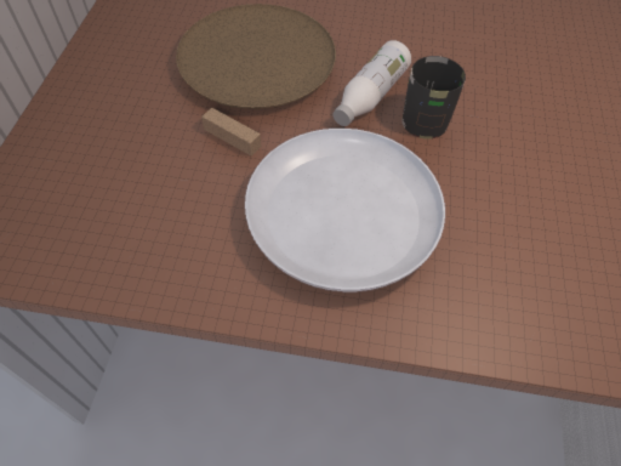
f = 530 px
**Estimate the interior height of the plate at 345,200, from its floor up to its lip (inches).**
1 inch.

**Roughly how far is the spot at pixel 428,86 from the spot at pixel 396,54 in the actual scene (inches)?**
3 inches.

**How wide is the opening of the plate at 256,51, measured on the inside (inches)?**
10 inches.

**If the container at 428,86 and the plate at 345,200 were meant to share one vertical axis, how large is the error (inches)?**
9 inches.

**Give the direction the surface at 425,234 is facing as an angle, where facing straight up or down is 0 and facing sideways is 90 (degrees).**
31 degrees.

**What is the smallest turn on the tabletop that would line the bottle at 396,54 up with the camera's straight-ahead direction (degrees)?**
31 degrees.

